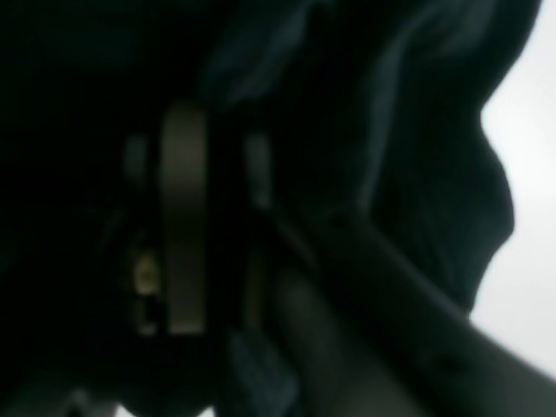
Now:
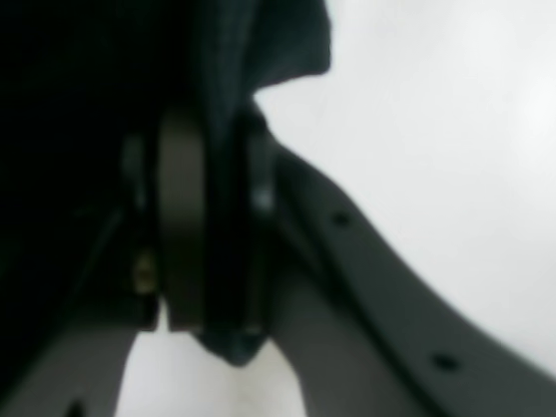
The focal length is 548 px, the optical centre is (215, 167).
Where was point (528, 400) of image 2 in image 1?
on the gripper
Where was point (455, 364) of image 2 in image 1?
on the gripper
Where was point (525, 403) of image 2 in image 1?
on the gripper
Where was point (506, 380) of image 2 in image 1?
on the gripper
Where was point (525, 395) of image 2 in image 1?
on the gripper
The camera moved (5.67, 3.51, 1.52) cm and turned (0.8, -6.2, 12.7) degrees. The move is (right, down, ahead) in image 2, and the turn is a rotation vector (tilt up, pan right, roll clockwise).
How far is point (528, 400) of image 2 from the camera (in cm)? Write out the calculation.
In image 1: it moves with the camera, so can't triangulate
Estimated depth ≈ 5.1 cm
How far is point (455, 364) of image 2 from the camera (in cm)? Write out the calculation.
In image 1: it moves with the camera, so can't triangulate
Estimated depth ≈ 5.6 cm
